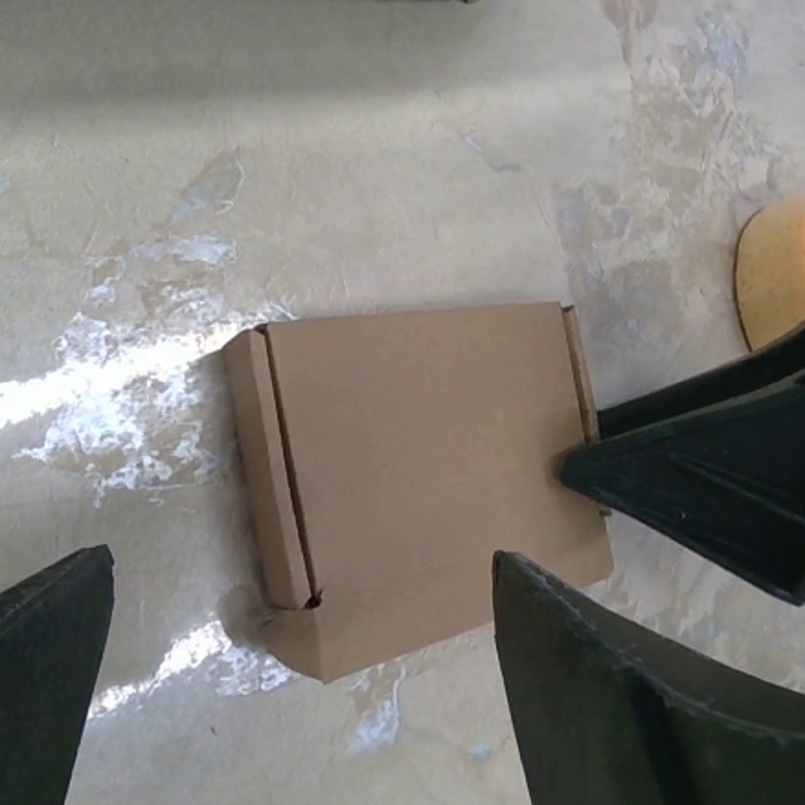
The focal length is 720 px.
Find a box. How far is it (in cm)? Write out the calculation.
Position in the image: (403, 440)
Edges: (400, 315), (444, 638)
Span in pixels = √((444 − 400)² + (638 − 315)²) = 326 px
Actual span ≈ 10.4 cm
Depth = focal length × actual span ÷ span in pixels = 720 × 10.4 ÷ 326 = 23.0 cm
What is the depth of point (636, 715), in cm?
7.8
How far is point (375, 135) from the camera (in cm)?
26.5
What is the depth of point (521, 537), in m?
0.248
